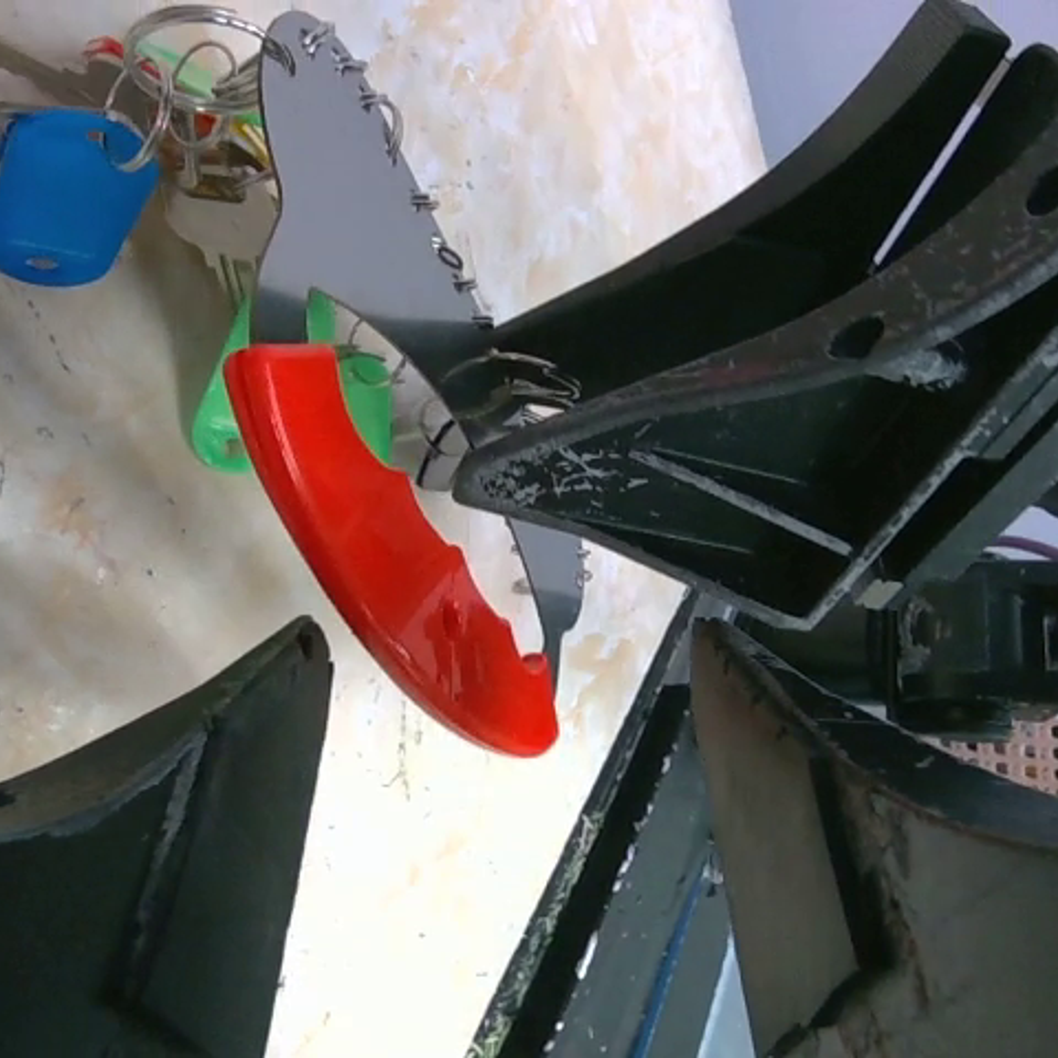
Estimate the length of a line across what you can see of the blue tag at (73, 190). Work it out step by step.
Real size ≈ 3.3 cm
Endpoints: (51, 285), (91, 113)
Apparent size = √((91 − 51)² + (285 − 113)²) = 177 px
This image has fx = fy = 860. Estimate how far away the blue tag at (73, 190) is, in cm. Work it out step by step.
Distance from the camera = focal length × real size / apparent size = 860 × 3.3 / 177 = 16.0 cm
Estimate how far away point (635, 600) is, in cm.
37.7
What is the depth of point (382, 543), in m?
0.12
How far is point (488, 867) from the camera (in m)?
0.28
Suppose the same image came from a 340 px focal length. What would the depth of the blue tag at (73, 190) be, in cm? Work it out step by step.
Distance from the camera = focal length × real size / apparent size = 340 × 3.3 / 177 = 6.3 cm
